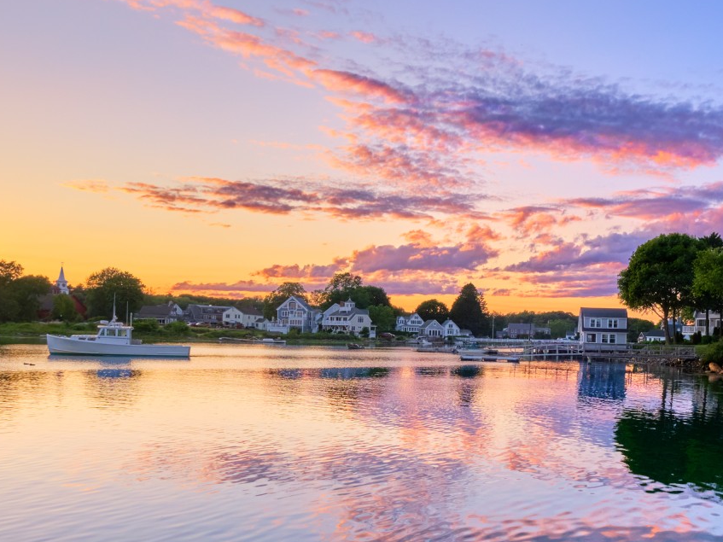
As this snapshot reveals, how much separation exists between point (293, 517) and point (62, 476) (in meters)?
7.03

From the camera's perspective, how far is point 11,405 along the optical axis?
33.4 metres

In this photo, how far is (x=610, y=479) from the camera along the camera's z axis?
644 inches

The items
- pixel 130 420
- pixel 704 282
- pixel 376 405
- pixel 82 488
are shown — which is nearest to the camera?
pixel 82 488

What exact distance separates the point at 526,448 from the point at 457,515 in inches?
346

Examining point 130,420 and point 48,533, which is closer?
point 48,533

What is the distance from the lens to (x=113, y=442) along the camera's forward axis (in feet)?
75.7

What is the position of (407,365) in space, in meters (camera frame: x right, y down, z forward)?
(5.37, 10.42, 76.13)

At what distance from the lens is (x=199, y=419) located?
94.6 feet

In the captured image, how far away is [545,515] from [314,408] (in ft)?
68.4

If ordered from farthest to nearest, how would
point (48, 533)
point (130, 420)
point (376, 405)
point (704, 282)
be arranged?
point (704, 282) > point (376, 405) > point (130, 420) > point (48, 533)

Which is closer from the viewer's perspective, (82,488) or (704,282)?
(82,488)

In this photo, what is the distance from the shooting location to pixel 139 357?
75.9m

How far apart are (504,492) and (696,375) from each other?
5149 centimetres

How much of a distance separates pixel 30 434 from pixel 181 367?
41062 mm

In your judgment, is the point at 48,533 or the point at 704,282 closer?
the point at 48,533

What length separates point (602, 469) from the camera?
58.2 feet

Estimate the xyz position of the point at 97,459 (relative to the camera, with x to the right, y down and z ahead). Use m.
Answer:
(-6.56, 5.06, 20.09)

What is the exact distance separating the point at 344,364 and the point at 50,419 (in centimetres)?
4794

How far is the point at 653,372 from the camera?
6455 cm

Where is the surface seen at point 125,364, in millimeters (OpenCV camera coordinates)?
(-19899, 8910, 69131)

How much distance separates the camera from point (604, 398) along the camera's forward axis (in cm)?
3975

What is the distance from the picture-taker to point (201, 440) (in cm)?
2332
